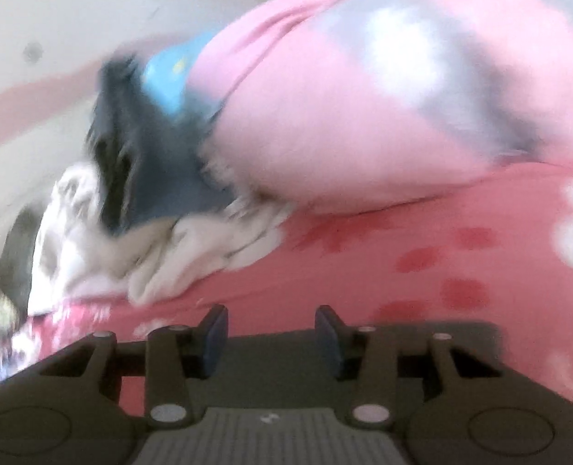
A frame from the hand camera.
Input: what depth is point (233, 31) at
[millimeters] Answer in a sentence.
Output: Measured from the camera, point (233, 31) is 456 millimeters away.
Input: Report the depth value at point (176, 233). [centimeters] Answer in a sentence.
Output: The camera is separated from point (176, 233) by 46.5 centimeters.
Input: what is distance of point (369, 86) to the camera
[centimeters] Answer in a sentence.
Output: Point (369, 86) sits 38.7 centimeters from the camera.
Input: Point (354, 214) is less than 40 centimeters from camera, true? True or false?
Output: false
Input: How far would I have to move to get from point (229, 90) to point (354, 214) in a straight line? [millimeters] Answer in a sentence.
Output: The direct distance between point (229, 90) and point (354, 214) works out to 251 millimeters.
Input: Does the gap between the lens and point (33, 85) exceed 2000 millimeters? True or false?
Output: false
